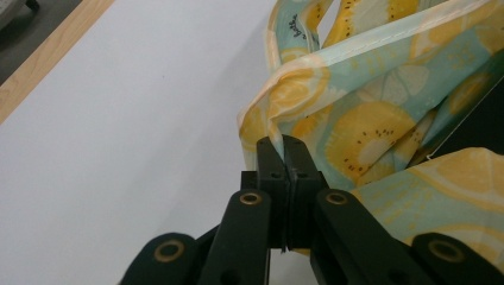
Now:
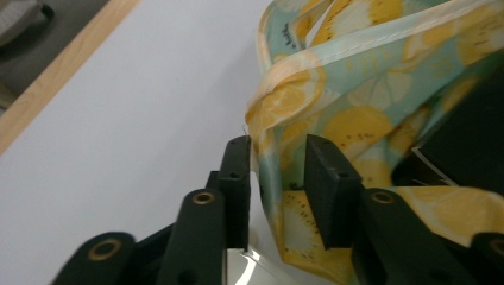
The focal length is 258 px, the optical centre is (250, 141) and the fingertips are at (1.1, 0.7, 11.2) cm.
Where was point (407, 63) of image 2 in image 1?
[418, 59]
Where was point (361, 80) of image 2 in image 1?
[368, 78]
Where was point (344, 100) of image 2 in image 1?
[353, 96]
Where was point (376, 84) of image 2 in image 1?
[387, 79]
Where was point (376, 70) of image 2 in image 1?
[383, 69]
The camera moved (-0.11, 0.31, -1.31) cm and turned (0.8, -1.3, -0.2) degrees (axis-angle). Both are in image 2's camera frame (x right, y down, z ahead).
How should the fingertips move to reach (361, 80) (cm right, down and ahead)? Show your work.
In image 1: (368, 78)
Lens distortion: small
Corrected for the turn = (368, 78) rotated by (-0.8, 1.3, 0.2) degrees = (375, 82)
Parallax in x = 375 - 361 = 14 px
Pixels from centre = 375 - 250 = 125 px
Depth = (focal length × move right - pixels from centre × move ahead) / parallax = (258 × (-0.11) - 125 × (-1.31)) / 14 = (-28.38 - (-163.75)) / 14 = 135.37 / 14 = 9.7 cm
Right of the camera = (x - centre x) × depth / focal length = (361 - 250) × 9.7 / 258 = 4.2 cm
Down from the camera = (y - centre y) × depth / focal length = (80 - 141) × 9.7 / 258 = -2.3 cm
From the fingertips = (right, down, depth) - fingertips = (4.2, -2.3, 9.7) - (1.1, 0.7, 11.2) = (3.1, -3.0, -1.5) cm
Between the fingers? no
